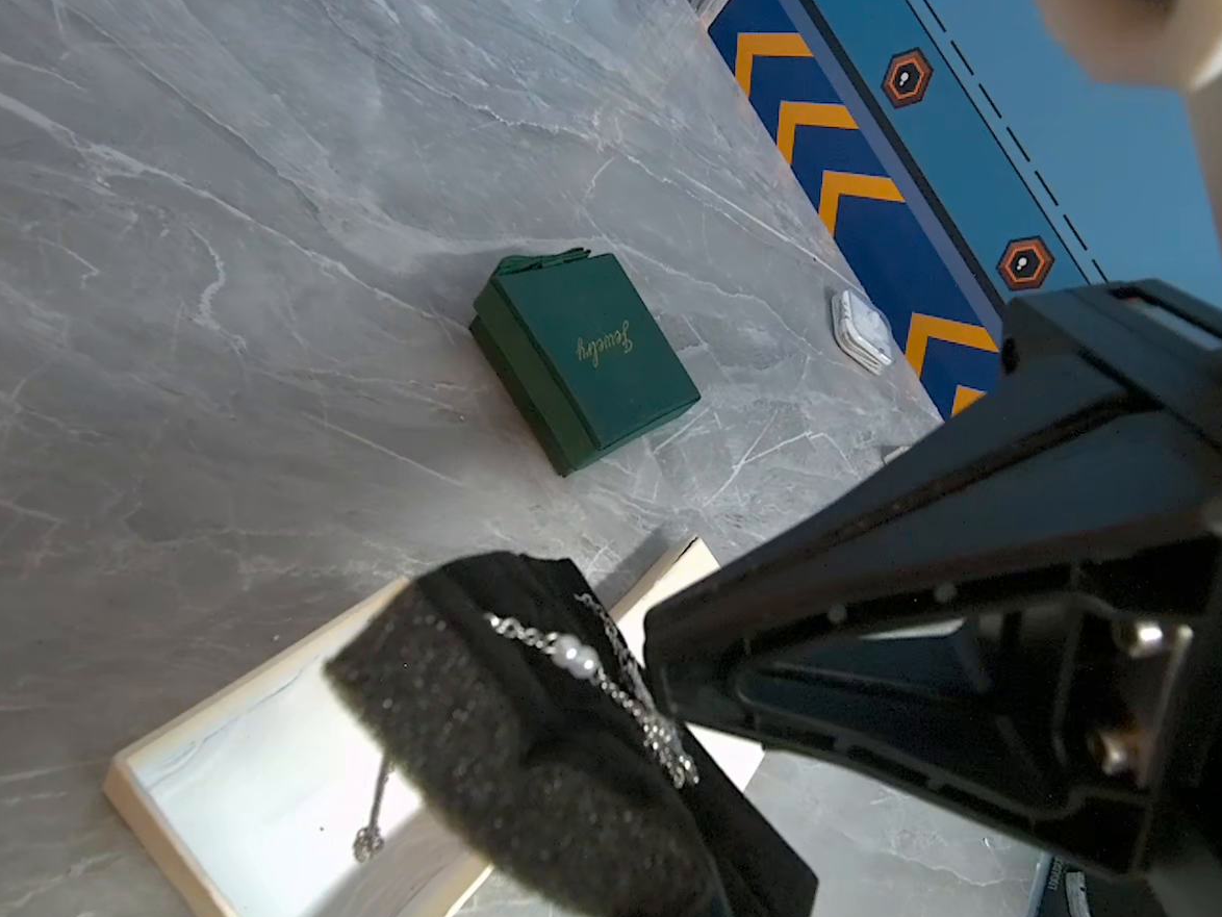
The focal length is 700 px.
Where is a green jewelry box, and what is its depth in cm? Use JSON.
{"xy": [566, 333], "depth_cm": 31.8}
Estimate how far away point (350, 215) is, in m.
0.314
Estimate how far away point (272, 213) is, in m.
0.288
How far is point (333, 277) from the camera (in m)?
0.294
